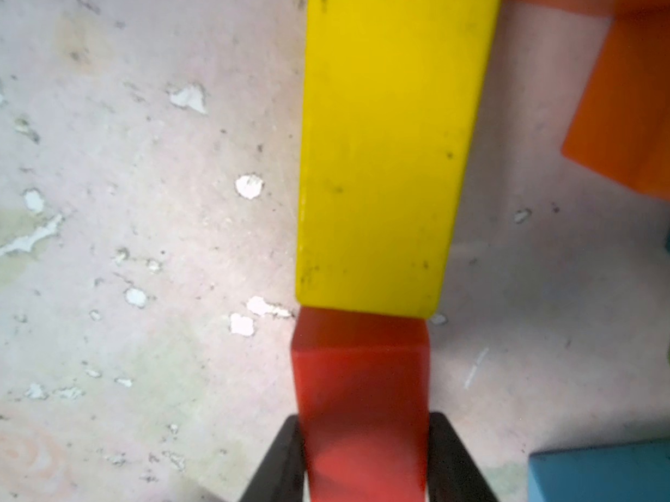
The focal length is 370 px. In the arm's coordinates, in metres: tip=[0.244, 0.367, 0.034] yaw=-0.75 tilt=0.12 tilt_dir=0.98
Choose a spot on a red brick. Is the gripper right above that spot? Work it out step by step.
Red brick: at (360, 389)
Spot straight below the gripper: (355, 424)
Offset right in the image ≈ 0.001 m
Offset up in the image ≈ 0.020 m
Image right, in the arm's axes = (cos(yaw), sin(yaw)) = (cos(-0.75), sin(-0.75)) = (0.732, -0.682)
Image up, in the arm's axes = (-sin(yaw), cos(yaw)) = (0.682, 0.732)
Move = offset right * image right + offset up * image up = 0.001 * (0.732, -0.682) + 0.020 * (0.682, 0.732) = (0.014, 0.014) m
Goal = tip + move = (0.244, 0.367) + (0.014, 0.014) = (0.258, 0.381) m
Distance to move = sqrt(0.014^2 + 0.014^2) = 0.01980 m
Lined up (within 0.02 m)? 0.01980 < 0.02, so yes
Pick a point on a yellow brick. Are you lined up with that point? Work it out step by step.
Yellow brick: at (395, 123)
Spot straight below the gripper: (355, 424)
Offset right in the image ≈ 0.007 m
Offset up in the image ≈ 0.072 m
Image right, in the arm's axes = (cos(yaw), sin(yaw)) = (cos(-0.75), sin(-0.75)) = (0.732, -0.682)
Image up, in the arm's axes = (-sin(yaw), cos(yaw)) = (0.682, 0.732)
Move = offset right * image right + offset up * image up = 0.007 * (0.732, -0.682) + 0.072 * (0.682, 0.732) = (0.054, 0.048) m
Goal = tip + move = (0.244, 0.367) + (0.054, 0.048) = (0.298, 0.415) m
Distance to move = sqrt(0.054^2 + 0.048^2) = 0.072 m
Lined up (within 0.02 m)? 0.072 >= 0.02, so no
